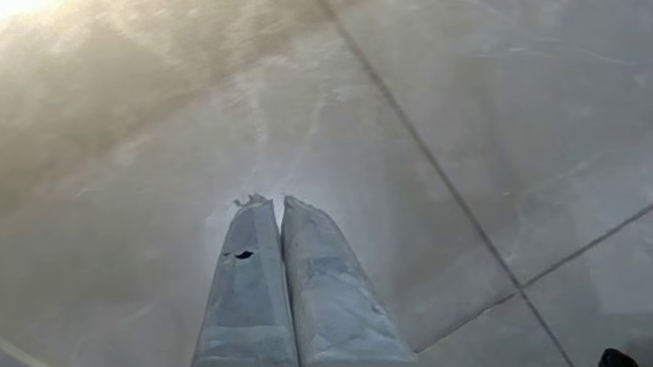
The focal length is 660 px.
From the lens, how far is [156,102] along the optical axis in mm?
652

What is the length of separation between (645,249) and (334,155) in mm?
312

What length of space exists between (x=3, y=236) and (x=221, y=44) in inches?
11.70

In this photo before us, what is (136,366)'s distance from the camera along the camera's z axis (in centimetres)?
57.5

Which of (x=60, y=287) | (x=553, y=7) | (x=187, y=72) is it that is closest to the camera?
(x=60, y=287)

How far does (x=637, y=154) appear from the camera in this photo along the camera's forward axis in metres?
0.698

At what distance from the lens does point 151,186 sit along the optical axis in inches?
24.68

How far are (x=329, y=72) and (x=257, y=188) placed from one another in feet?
0.460

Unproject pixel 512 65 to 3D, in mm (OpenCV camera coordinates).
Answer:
(183, -116, 710)

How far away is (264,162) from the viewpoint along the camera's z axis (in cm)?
64.9

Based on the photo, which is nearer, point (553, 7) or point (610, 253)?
point (610, 253)

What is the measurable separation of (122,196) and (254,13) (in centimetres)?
23.9

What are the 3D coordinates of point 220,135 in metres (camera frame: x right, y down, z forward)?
(-0.110, -0.048, 0.651)

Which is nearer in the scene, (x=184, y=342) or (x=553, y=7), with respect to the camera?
(x=184, y=342)

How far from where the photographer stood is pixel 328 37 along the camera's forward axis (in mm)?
695

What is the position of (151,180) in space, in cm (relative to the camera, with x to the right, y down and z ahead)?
(-17.8, -0.3, 62.9)

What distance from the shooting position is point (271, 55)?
682 millimetres

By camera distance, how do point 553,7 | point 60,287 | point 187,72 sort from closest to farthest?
point 60,287 → point 187,72 → point 553,7

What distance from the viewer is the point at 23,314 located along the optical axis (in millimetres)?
574

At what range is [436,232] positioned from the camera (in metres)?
0.651

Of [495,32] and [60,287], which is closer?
[60,287]

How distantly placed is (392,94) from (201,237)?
24.3 centimetres

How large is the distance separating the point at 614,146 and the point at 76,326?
558 millimetres
